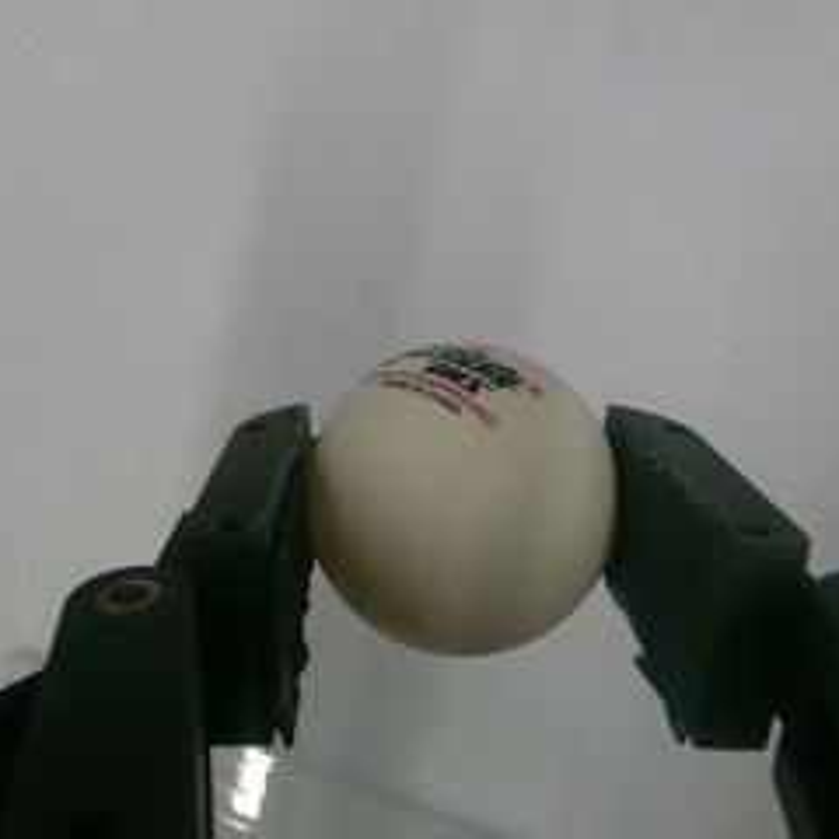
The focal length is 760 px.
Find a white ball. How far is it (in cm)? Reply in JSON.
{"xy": [459, 480], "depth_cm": 7.2}
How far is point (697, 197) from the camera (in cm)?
24.9
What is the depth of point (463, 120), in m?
0.273
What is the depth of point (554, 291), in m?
0.260
